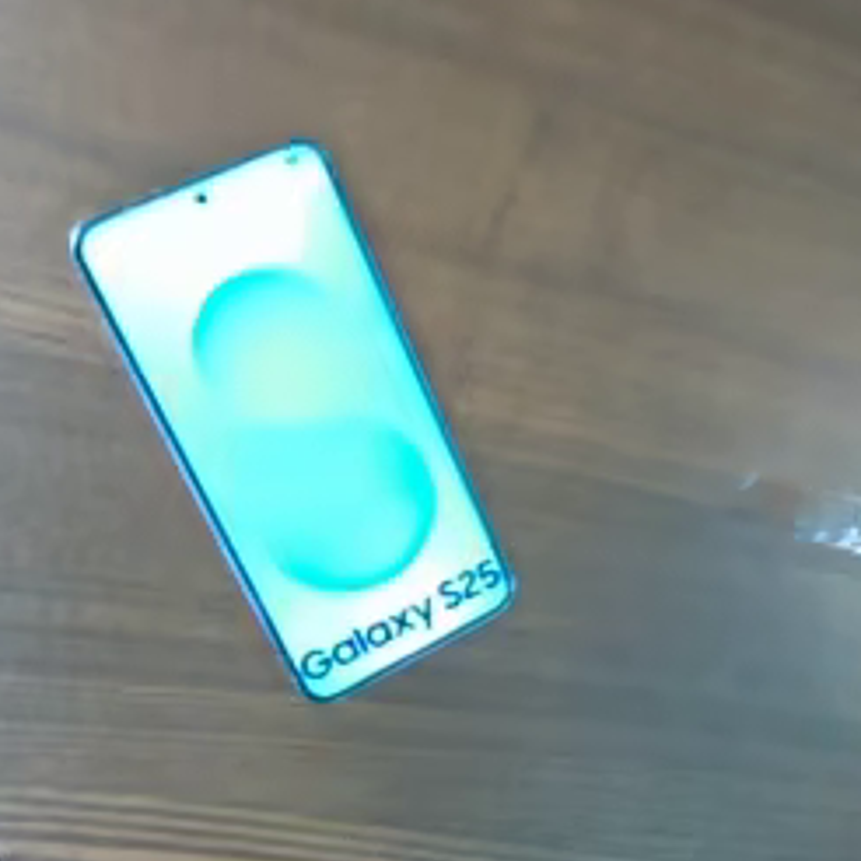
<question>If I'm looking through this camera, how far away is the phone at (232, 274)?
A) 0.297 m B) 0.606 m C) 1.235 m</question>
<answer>A) 0.297 m</answer>
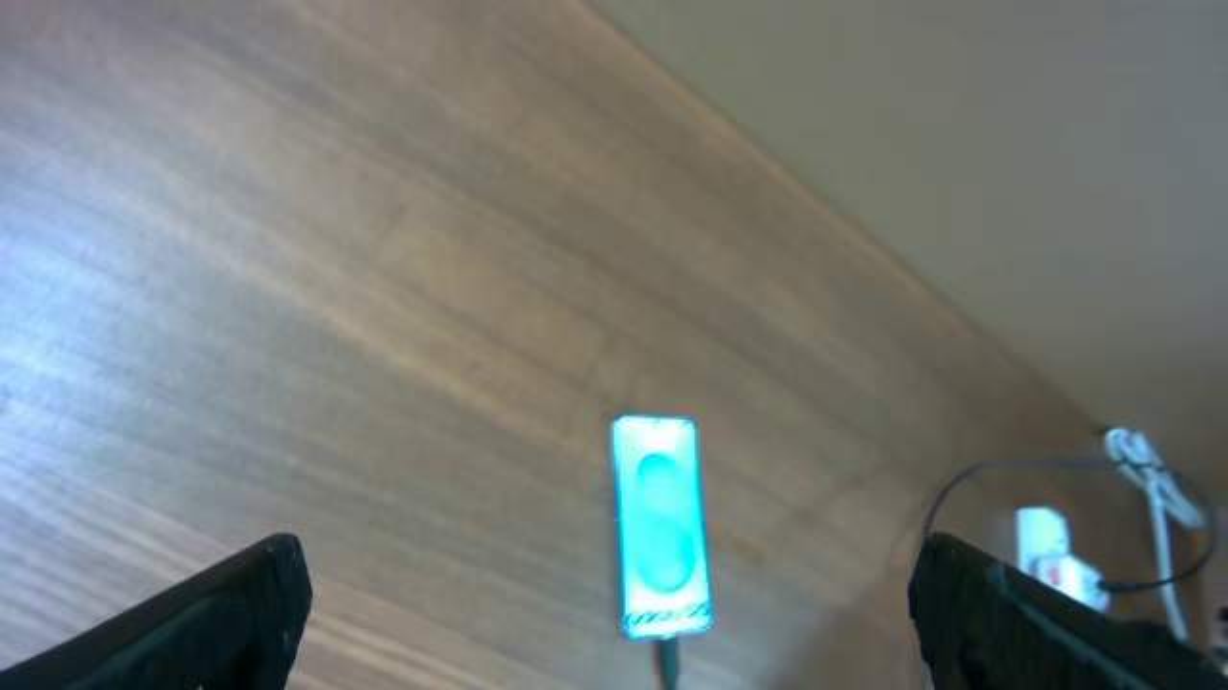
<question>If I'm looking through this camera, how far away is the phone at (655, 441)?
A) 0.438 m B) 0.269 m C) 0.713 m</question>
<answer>A) 0.438 m</answer>
